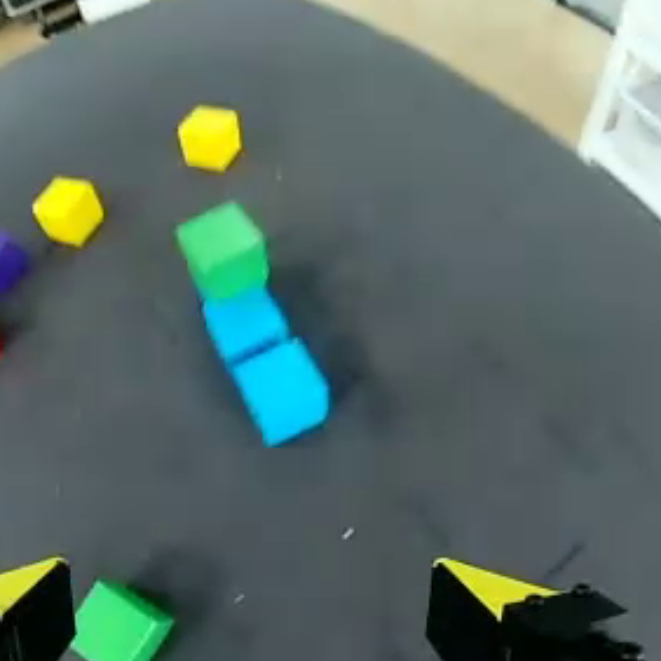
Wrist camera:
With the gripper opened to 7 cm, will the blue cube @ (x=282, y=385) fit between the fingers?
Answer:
Yep.
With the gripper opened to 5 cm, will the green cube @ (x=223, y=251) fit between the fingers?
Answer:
Yep.
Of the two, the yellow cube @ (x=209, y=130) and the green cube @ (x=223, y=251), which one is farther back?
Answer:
The yellow cube.
